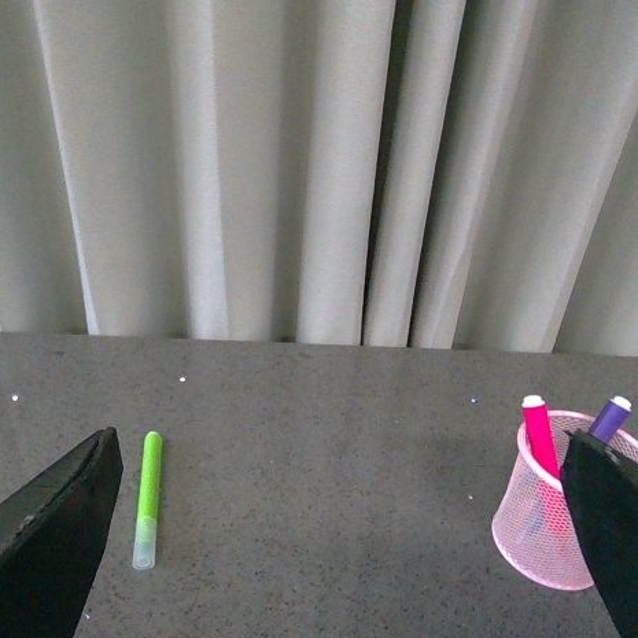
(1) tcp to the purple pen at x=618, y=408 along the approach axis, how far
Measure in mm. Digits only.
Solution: 184
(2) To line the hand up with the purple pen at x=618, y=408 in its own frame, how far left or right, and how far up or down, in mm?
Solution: 191 to the right, 131 down
